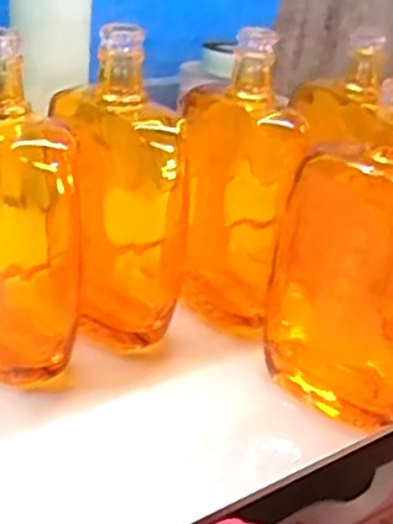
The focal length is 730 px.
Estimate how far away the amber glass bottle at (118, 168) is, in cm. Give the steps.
Edge pixels: (104, 24), (152, 348)
Actual size: about 20.6 cm
Size in pixels = sqrt((152 - 104)^2 + (348 - 24)^2) = 328 px
Depth = focal length * actual size / size in pixels = 730 * 20.6 / 328 = 45.8 cm
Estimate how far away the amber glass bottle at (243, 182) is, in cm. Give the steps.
Edge pixels: (249, 27), (241, 336)
Actual size: about 20.9 cm
Size in pixels = sqrt((249 - 241)^2 + (336 - 27)^2) = 309 px
Depth = focal length * actual size / size in pixels = 730 * 20.9 / 309 = 49.4 cm
